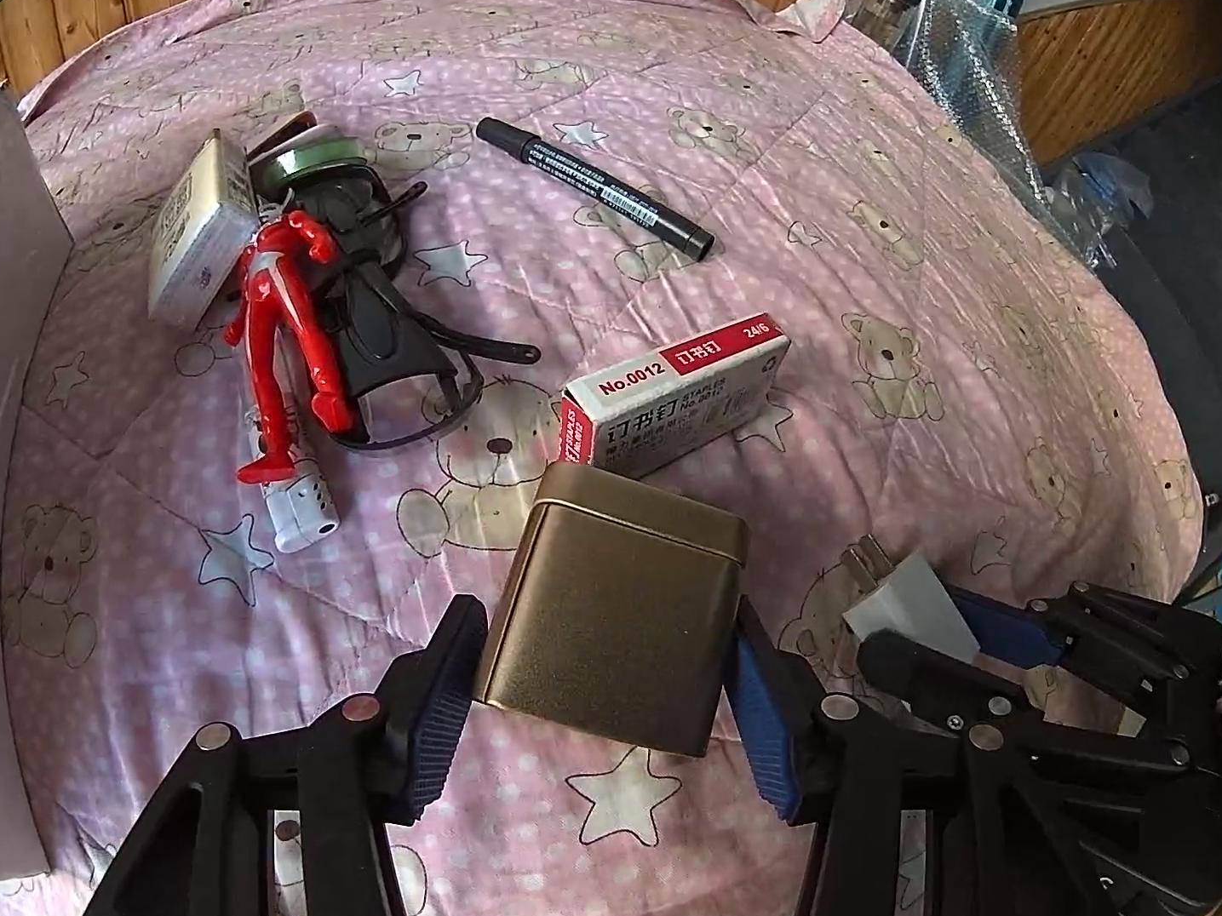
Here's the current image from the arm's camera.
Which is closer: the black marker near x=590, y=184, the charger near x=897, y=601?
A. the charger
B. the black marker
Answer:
A
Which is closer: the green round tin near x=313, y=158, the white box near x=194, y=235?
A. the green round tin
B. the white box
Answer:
B
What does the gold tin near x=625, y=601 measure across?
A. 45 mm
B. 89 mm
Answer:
A
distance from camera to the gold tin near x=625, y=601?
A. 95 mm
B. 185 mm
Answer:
A
